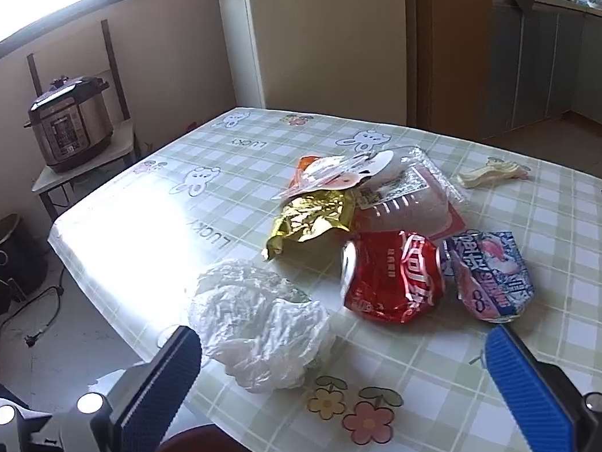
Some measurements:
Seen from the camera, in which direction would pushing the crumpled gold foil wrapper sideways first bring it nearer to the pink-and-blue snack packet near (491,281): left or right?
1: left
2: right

2: right

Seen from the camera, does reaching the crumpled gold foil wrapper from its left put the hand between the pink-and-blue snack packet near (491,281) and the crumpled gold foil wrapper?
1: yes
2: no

2: no

